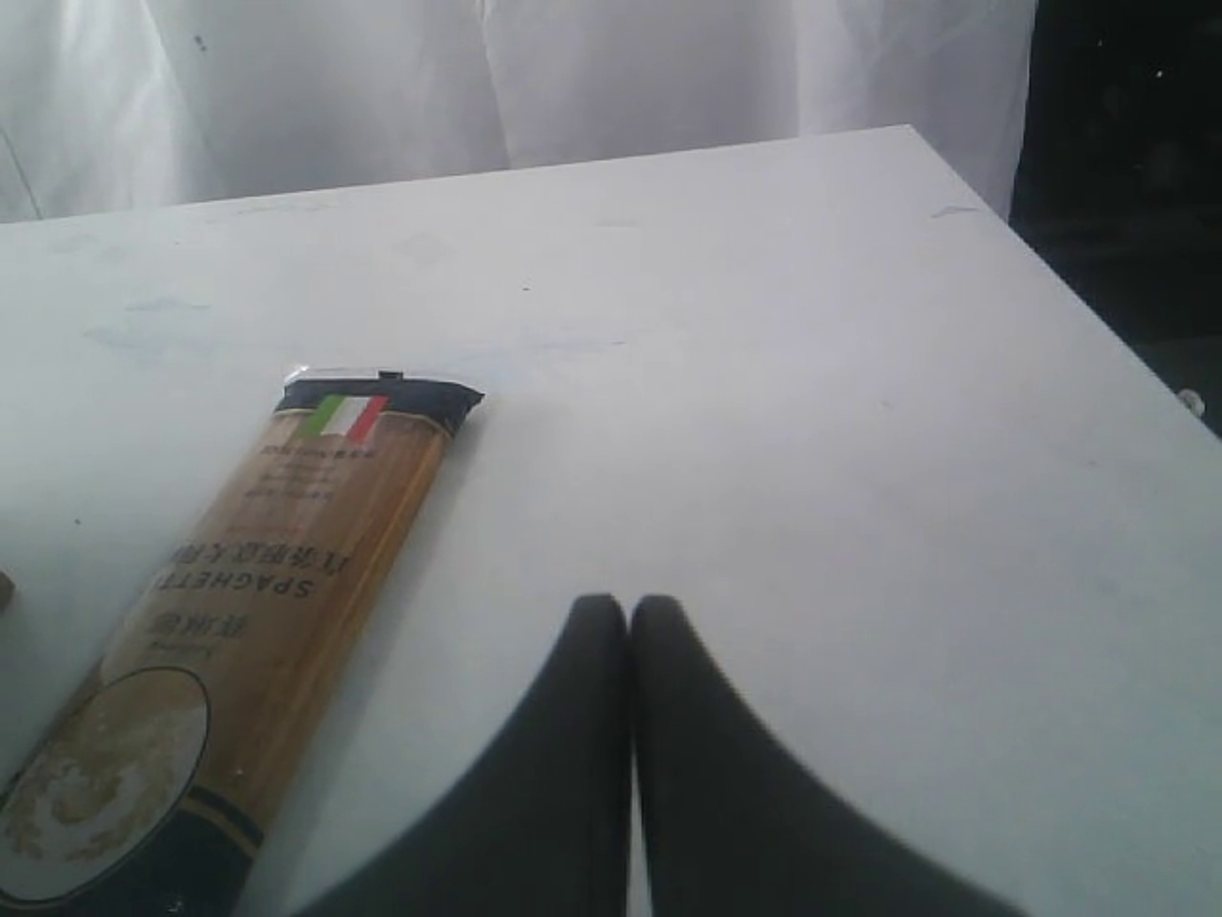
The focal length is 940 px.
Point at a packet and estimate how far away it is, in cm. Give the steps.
Location: (270, 612)
Edges: (139, 604), (329, 697)
Size in pixels = sqrt((329 - 139)^2 + (697 - 604)^2) = 212 px
Real size ≈ 7.5 cm
Distance from the camera = focal length * real size / size in pixels = 940 * 7.5 / 212 = 33.3 cm
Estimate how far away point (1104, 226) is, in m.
2.173
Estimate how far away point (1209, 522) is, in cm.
36.2
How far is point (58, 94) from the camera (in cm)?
74.5
